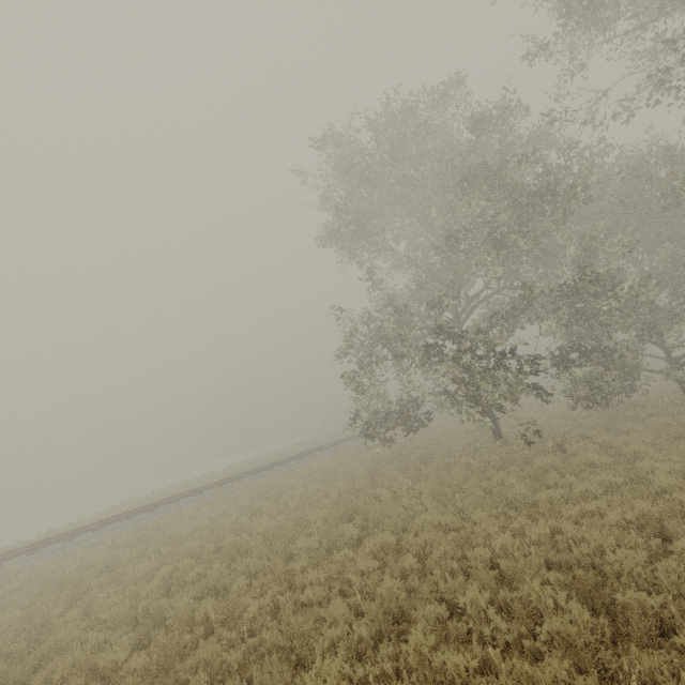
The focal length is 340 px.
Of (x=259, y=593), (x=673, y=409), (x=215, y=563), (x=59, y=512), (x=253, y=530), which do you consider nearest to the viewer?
(x=259, y=593)

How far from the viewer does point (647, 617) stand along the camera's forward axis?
458cm

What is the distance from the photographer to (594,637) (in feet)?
13.3

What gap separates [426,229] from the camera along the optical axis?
17.9 m

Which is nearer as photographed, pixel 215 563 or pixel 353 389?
pixel 215 563

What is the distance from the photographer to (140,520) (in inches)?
698

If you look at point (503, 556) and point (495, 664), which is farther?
point (503, 556)

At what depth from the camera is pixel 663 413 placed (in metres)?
14.0

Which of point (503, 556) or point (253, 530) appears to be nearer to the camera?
point (503, 556)

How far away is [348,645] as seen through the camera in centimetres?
538

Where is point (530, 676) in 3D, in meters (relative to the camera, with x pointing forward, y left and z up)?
(4.36, -2.39, -4.26)

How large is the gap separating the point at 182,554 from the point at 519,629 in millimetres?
9877

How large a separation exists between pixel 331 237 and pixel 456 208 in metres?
5.79

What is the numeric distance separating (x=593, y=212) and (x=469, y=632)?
16719mm

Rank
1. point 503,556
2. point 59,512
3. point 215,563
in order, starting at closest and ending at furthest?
point 503,556 → point 215,563 → point 59,512

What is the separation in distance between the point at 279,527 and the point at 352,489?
3254mm

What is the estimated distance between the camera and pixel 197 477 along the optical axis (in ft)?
102

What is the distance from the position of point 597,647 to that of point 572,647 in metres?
0.55

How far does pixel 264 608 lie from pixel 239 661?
99 cm
